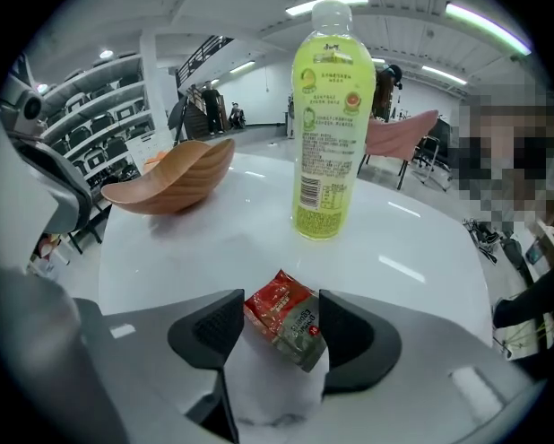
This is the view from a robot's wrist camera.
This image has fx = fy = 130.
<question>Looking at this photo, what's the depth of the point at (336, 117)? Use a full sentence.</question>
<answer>The point at (336, 117) lies at roughly 7.0 cm from the camera.</answer>
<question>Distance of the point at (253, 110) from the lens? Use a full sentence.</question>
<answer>Relative to the camera, the point at (253, 110) sits at a depth of 430.2 cm.</answer>
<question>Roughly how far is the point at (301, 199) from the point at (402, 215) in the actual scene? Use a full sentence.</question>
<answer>The actual distance between the point at (301, 199) and the point at (402, 215) is close to 19.3 cm.</answer>
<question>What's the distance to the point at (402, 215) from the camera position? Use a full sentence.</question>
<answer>Relative to the camera, the point at (402, 215) sits at a depth of 17.6 cm.</answer>
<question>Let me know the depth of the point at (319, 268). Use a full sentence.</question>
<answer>The point at (319, 268) is at a depth of 12.8 cm.</answer>
